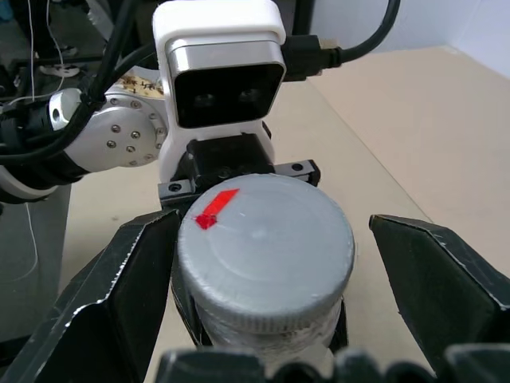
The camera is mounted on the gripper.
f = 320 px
The real width of the lid is roughly 5 centimetres.
The estimated depth of the lid from the camera is 8 centimetres.
